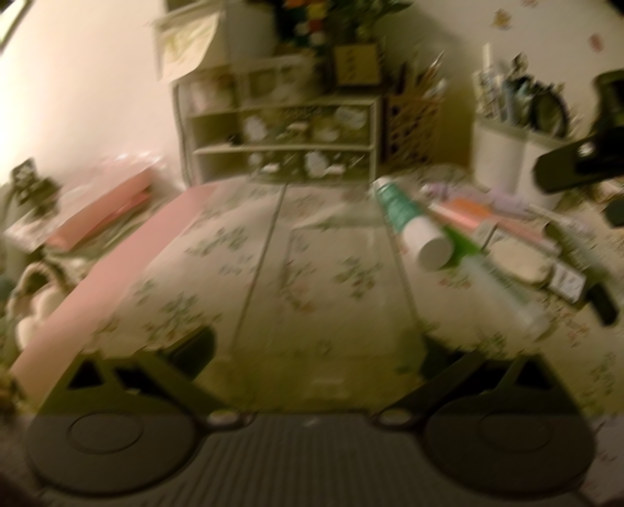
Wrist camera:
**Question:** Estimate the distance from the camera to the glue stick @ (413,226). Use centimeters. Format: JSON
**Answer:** {"estimate_cm": 20.4}

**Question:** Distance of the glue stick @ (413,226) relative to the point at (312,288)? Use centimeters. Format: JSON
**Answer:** {"estimate_cm": 8.6}

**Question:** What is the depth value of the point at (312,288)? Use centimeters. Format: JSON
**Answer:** {"estimate_cm": 19.6}

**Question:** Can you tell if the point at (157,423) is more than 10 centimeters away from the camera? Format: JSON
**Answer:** {"estimate": false}

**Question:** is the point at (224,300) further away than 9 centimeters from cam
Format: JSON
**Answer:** {"estimate": true}

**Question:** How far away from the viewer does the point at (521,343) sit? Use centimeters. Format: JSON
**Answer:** {"estimate_cm": 14.0}

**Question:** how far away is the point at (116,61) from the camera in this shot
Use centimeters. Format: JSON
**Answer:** {"estimate_cm": 39.4}

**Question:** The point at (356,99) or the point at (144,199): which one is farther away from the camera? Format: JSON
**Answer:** {"estimate": "point at (144,199)"}

